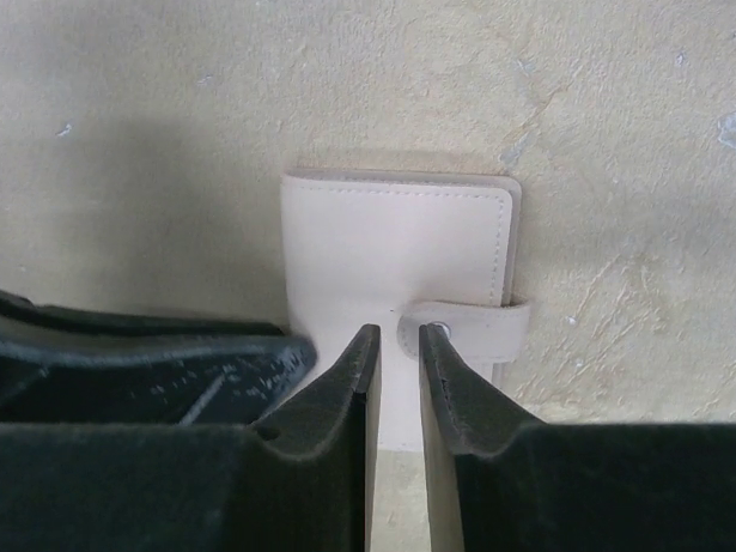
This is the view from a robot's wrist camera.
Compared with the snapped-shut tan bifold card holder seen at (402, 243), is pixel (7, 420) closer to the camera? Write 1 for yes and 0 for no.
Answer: 1
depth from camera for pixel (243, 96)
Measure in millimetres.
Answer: 172 millimetres.
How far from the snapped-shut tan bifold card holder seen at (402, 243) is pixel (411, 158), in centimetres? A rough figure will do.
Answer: 3 centimetres.
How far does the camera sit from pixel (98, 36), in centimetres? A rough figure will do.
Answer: 17 centimetres.
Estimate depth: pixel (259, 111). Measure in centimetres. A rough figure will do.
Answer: 17 centimetres.
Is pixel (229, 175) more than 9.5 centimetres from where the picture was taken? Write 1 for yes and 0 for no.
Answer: 1
